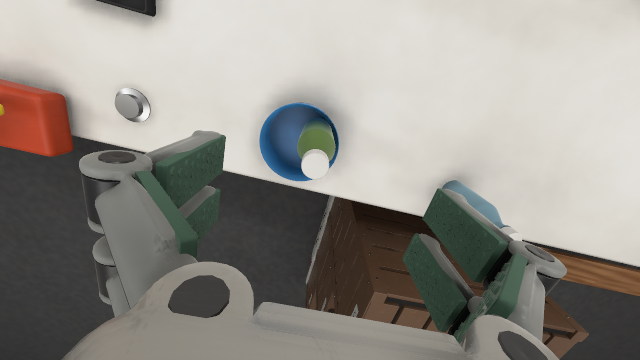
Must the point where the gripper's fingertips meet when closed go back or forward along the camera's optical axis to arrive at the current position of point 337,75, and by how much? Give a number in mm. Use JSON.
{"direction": "forward", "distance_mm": 250}

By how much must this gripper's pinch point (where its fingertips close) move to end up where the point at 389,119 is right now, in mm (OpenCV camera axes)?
(119, -119, 277)

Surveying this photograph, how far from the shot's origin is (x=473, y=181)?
45.2cm

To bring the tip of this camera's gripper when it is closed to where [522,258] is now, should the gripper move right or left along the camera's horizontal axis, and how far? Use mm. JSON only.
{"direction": "right", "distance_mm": 64}

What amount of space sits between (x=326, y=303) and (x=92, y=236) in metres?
1.575

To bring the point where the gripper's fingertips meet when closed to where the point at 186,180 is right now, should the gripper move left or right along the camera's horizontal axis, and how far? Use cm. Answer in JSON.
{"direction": "left", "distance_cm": 5.1}

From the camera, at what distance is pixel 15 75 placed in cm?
37.9

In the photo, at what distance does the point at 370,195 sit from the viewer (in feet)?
1.520

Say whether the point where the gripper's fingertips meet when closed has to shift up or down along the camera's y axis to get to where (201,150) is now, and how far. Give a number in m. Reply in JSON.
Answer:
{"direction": "up", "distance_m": 0.025}

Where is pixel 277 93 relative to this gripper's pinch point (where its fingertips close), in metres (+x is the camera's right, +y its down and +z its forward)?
(-0.074, -0.159, 0.261)

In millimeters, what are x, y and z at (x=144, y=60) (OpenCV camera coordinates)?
(-280, -191, 370)

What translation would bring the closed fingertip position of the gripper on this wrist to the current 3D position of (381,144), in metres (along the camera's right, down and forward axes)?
(0.110, -0.078, 0.295)

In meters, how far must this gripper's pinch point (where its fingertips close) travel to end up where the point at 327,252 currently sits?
0.934

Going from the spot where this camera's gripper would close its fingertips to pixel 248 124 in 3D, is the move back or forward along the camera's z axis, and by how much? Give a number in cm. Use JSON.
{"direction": "forward", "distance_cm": 28.1}

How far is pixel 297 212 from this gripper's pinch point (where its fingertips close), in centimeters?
127.0

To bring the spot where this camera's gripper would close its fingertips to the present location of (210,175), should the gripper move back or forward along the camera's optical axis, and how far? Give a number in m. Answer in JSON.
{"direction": "back", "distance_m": 0.022}

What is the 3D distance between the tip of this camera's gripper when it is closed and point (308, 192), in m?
1.202

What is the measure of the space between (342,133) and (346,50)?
0.131 m

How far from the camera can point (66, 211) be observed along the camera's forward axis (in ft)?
4.515

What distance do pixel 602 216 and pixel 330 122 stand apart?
0.608 m
